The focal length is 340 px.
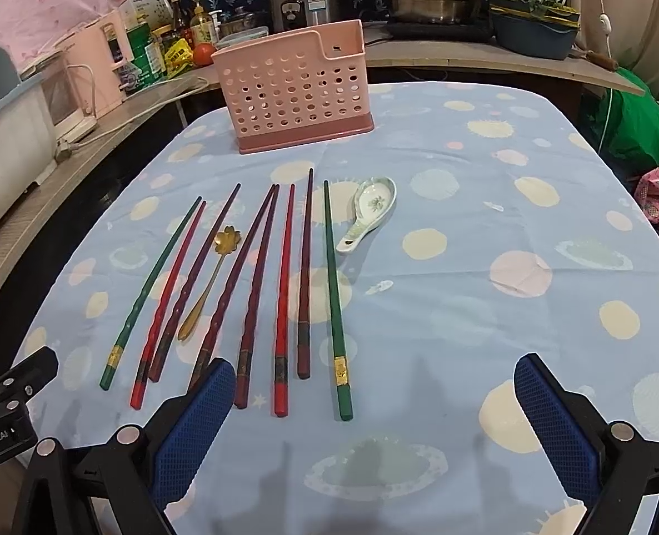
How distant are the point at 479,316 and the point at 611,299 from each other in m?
0.109

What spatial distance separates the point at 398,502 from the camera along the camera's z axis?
0.146 m

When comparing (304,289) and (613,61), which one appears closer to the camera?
(304,289)

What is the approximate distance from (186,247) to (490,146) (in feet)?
1.148

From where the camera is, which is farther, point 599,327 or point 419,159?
point 419,159

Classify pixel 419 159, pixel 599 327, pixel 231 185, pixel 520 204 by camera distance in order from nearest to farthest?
pixel 599 327
pixel 520 204
pixel 419 159
pixel 231 185

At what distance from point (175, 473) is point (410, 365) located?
157mm

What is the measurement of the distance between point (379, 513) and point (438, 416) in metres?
0.064

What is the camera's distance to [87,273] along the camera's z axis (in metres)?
0.334

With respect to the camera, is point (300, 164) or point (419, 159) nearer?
point (419, 159)

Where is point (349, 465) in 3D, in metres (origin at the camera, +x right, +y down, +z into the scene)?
(0.008, 0.108, 0.165)

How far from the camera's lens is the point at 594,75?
509mm

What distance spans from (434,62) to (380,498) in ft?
2.315

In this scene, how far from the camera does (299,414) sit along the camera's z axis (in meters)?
0.191

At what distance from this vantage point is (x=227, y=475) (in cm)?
17.0

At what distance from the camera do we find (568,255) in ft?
0.743

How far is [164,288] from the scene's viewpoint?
0.952 feet

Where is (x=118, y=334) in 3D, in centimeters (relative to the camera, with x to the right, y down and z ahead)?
(-19.1, 5.9, 26.2)

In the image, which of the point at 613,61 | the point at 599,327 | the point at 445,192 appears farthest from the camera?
the point at 613,61

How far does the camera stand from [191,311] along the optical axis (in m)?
0.263

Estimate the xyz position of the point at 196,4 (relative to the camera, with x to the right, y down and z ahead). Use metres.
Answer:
(-0.490, -0.876, 0.850)

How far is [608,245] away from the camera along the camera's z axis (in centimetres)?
22.4

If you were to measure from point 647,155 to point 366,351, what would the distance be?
98.2 centimetres
